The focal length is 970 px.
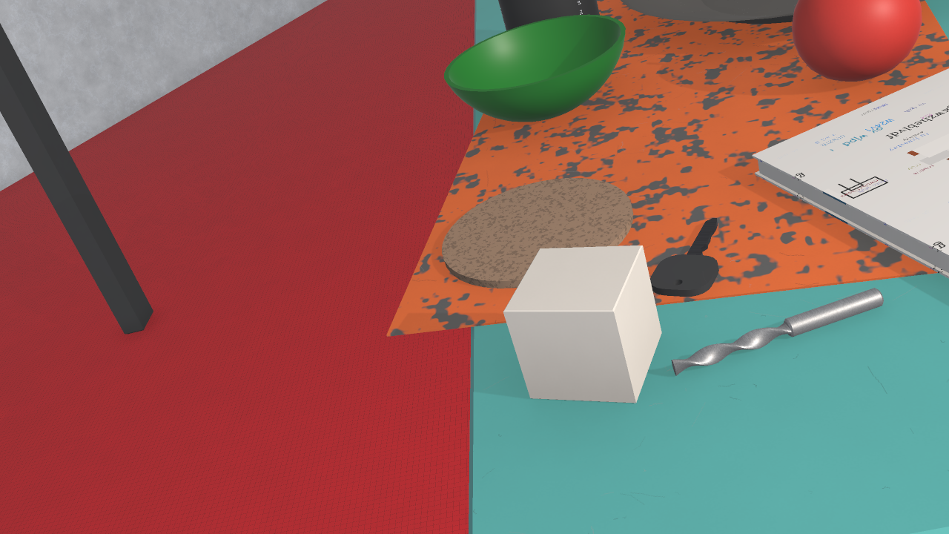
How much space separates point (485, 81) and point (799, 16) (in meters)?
0.208

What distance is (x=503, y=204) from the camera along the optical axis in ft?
1.666

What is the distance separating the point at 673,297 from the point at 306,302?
1536mm

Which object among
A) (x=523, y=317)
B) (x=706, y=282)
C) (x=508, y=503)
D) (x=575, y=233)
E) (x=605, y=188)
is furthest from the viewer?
(x=605, y=188)

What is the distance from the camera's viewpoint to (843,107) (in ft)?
1.653

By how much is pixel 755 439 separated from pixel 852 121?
0.692 feet

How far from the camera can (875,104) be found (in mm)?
474

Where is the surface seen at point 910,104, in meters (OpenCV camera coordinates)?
(0.208, -0.078, 0.465)

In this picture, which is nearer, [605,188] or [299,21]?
[605,188]

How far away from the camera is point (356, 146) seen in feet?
8.253

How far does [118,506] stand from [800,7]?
51.94 inches

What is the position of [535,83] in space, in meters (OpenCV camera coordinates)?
(0.035, -0.105, 0.554)

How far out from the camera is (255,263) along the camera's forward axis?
2090 millimetres

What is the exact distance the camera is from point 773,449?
1.038 feet

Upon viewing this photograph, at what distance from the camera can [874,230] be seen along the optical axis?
39.9cm

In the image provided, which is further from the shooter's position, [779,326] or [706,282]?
[706,282]

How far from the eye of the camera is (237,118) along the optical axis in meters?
2.997
